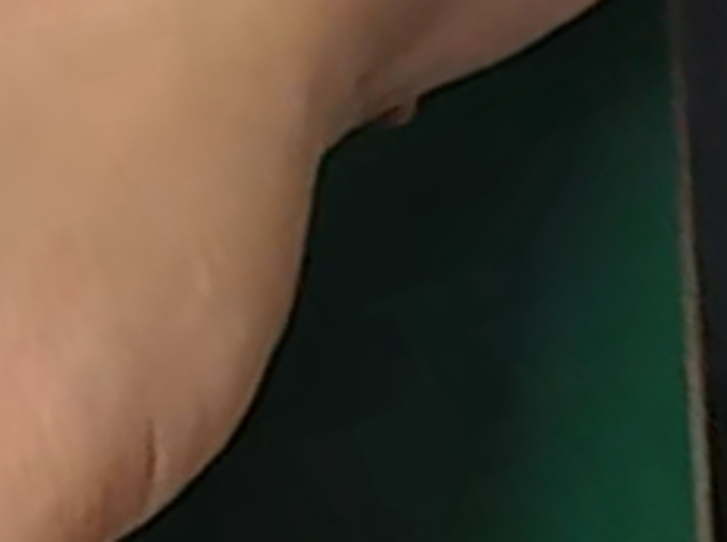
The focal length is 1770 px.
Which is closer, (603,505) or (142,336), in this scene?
(142,336)

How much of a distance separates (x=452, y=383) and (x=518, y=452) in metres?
0.016

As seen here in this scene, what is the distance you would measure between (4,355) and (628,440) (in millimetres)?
143

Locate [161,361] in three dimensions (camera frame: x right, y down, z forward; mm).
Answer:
(-23, 11, 203)

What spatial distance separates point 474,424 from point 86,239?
4.78 inches

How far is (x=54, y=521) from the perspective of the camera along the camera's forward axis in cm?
19.8

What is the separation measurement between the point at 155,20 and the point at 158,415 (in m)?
0.047

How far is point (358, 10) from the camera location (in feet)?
0.752

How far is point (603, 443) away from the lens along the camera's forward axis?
1.007 ft

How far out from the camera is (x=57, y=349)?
0.196 m

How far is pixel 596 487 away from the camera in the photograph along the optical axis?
0.304 meters

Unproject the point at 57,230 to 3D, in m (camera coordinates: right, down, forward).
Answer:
(-0.034, -0.005, 0.197)

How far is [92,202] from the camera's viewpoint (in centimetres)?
19.9

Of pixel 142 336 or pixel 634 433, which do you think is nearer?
pixel 142 336

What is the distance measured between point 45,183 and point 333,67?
46 millimetres

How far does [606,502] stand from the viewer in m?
0.304

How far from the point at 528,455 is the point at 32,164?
132 mm

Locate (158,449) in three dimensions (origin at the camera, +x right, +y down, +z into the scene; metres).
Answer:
(-0.024, 0.021, 0.206)

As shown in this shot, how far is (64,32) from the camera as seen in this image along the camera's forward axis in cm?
20.7

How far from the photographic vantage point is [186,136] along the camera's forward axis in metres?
0.206
